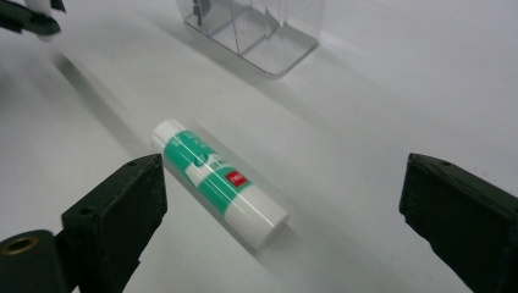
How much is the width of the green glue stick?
0.022 m.

